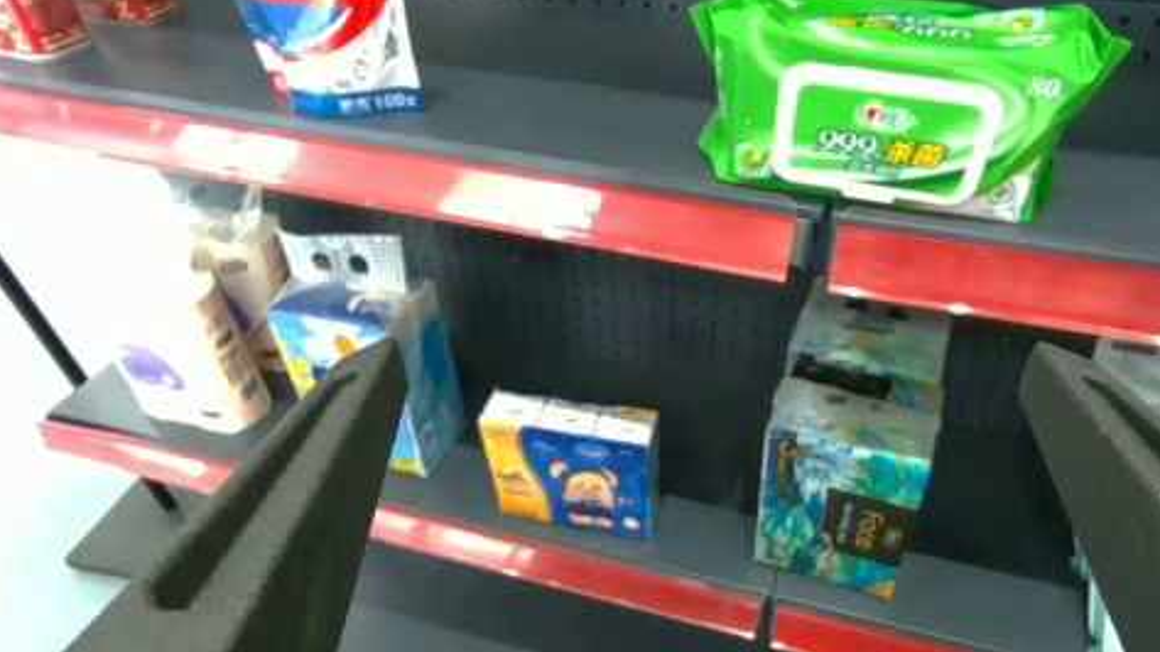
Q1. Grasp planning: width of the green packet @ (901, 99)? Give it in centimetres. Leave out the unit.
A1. 10.8

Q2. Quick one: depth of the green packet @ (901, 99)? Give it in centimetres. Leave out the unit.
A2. 42.2

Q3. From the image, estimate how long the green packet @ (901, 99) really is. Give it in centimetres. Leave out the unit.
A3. 18.9

